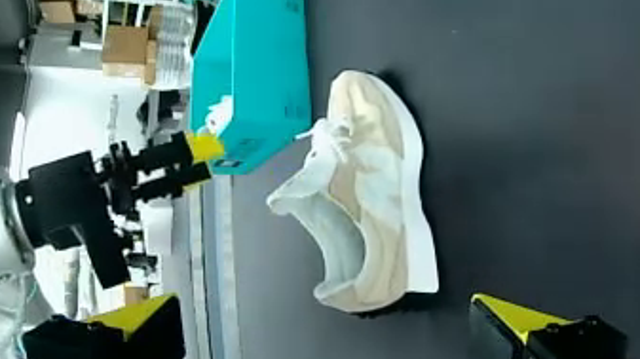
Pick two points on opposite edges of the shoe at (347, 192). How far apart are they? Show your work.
Real span ≈ 15.8 cm
Endpoints: (268, 202), (419, 185)
Span in pixels = √((419 − 268)² + (202 − 185)²) = 152 px
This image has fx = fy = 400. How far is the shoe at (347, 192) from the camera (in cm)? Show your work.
Depth = focal length × real span / span in pixels = 400 × 15.8 / 152 = 41.6 cm
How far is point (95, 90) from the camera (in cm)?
453.9
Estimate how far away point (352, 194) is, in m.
0.387
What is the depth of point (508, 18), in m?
0.334
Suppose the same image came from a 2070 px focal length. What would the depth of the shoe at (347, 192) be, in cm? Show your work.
Depth = focal length × real span / span in pixels = 2070 × 15.8 / 152 = 215.2 cm
